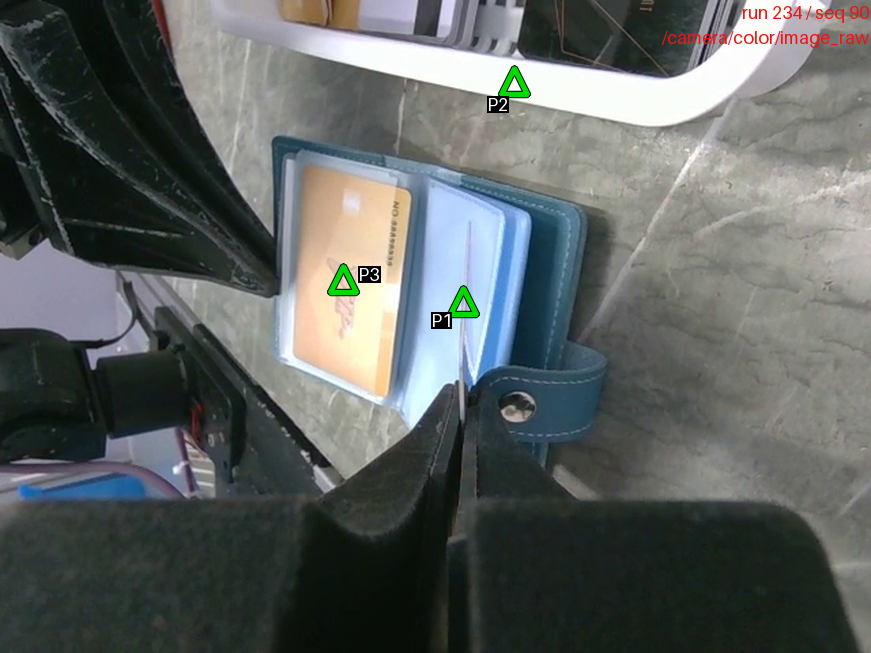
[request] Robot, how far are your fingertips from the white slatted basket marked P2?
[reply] 3.0in
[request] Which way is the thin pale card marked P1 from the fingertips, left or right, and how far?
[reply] 0.1in left
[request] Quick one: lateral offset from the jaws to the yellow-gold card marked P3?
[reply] 2.1in left
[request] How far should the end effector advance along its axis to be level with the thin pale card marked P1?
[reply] 1.8in
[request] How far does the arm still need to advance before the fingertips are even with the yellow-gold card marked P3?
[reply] 3.4in
